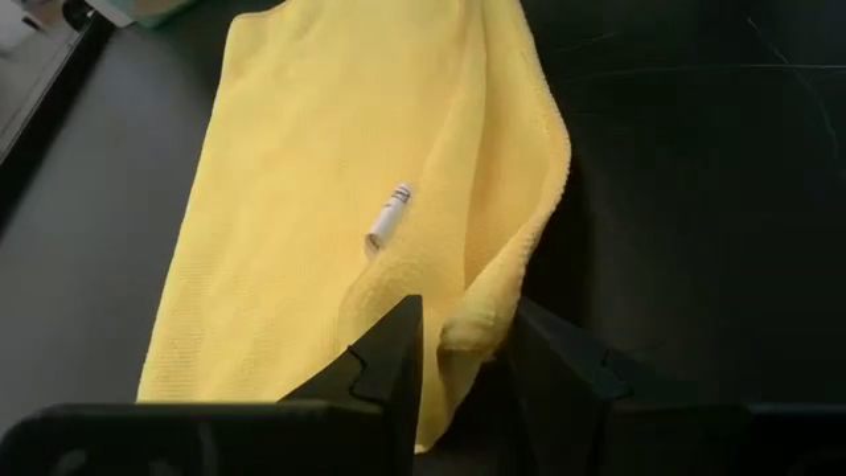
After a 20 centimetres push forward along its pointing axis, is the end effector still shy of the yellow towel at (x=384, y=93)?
nope
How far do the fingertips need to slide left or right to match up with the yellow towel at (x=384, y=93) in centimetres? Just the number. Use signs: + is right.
-3
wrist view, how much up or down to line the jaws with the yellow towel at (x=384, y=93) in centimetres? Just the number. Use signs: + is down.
-5
